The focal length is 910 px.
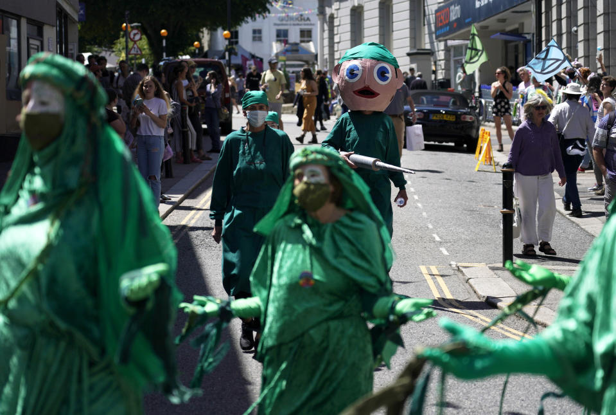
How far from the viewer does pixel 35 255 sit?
3107 millimetres

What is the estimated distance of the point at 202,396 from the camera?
557 cm

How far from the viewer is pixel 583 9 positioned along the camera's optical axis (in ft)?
78.3

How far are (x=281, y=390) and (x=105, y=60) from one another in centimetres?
1797

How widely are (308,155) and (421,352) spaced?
138 centimetres

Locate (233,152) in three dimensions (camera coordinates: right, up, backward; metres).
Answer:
(-0.53, 0.38, -6.41)

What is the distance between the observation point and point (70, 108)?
311 cm

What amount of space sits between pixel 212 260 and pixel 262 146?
11.2 feet

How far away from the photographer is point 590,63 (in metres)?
23.8

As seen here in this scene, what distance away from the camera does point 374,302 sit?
12.9 feet

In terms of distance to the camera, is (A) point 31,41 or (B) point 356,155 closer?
(B) point 356,155

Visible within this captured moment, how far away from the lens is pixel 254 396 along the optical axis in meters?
5.54

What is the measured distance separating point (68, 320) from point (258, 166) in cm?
332

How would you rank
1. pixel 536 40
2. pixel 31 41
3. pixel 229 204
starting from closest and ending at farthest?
pixel 229 204 < pixel 31 41 < pixel 536 40

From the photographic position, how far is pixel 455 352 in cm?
271

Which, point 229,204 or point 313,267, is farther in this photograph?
point 229,204

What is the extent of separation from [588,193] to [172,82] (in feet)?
24.8

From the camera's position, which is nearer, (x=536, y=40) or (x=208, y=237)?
(x=208, y=237)

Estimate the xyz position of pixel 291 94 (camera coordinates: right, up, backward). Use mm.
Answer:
(-869, 6119, -49188)

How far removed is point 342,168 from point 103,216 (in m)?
1.31

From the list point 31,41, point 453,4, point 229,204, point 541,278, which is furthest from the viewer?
point 453,4

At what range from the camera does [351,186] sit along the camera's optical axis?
159 inches

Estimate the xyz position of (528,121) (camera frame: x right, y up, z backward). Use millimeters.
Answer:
(2364, 917, -9750)
